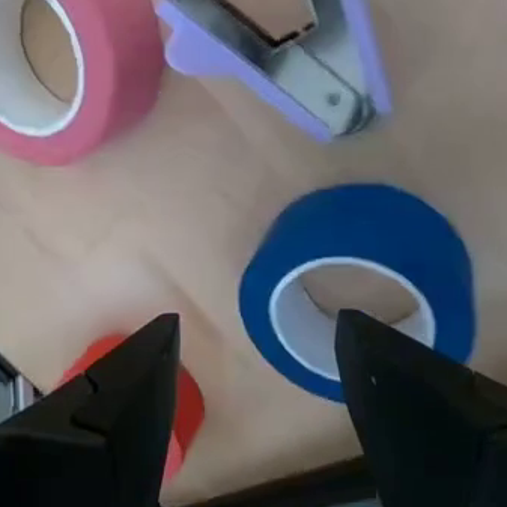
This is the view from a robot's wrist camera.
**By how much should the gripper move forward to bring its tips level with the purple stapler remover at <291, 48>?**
Roughly 2.0 cm ahead of the tips.

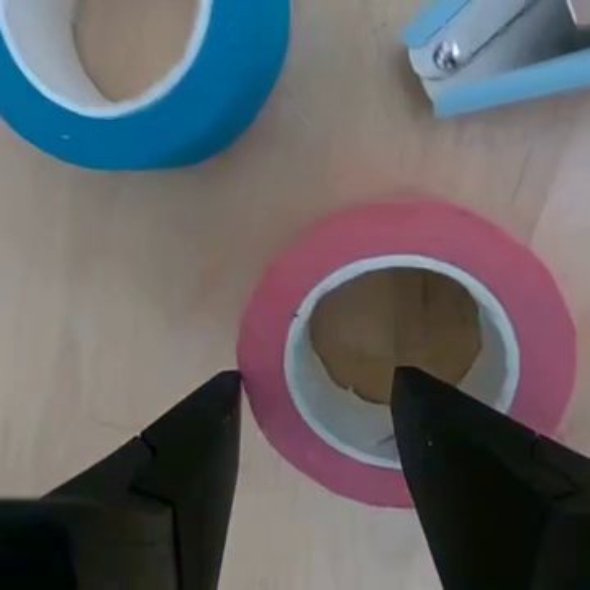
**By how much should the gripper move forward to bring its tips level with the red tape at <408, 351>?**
Roughly 1.5 cm ahead of the tips.

